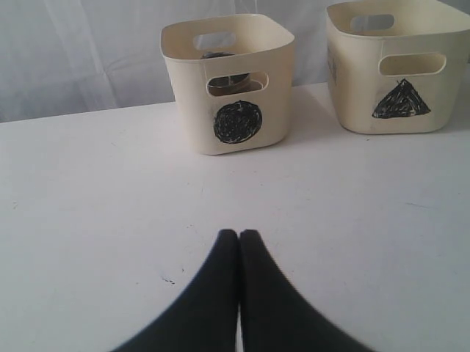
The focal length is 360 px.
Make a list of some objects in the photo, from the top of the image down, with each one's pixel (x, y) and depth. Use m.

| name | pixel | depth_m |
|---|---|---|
| beige storage bin | [396, 66] | 0.527 |
| black round object | [225, 81] | 0.479 |
| beige storage bin | [235, 97] | 0.469 |
| black round object | [237, 122] | 0.491 |

